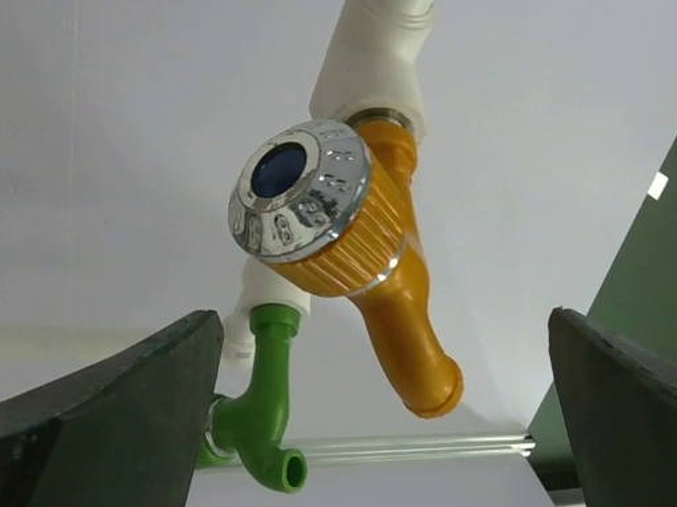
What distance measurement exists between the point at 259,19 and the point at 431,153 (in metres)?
0.236

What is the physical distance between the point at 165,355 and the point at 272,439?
186mm

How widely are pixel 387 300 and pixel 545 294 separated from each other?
724 mm

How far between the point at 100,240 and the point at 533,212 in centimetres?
51.8

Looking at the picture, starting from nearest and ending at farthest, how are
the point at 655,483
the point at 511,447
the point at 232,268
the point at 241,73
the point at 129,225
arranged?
the point at 655,483, the point at 241,73, the point at 129,225, the point at 232,268, the point at 511,447

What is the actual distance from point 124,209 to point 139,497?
0.547 meters

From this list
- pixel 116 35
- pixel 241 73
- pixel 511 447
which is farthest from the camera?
pixel 511 447

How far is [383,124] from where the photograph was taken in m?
0.211

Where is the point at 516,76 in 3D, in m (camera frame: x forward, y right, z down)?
(0.631, 0.200, -0.199)

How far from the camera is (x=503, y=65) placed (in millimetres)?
619

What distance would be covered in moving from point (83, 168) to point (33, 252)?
107mm

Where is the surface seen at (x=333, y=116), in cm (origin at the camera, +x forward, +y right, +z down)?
(21.8, -0.1, -5.2)

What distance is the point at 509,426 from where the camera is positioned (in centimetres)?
97.3

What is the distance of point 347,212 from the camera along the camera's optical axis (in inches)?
5.32

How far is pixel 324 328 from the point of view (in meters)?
0.750

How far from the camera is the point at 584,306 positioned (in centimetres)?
85.9

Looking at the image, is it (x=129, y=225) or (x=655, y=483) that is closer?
(x=655, y=483)

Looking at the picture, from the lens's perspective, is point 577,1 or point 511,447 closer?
point 577,1

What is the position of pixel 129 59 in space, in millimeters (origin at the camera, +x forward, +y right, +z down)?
(539, -188, -177)

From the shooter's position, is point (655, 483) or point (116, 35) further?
point (116, 35)

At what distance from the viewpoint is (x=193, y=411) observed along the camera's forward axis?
131 mm

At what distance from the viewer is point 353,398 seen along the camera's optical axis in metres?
0.832

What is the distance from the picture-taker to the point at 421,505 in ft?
2.750
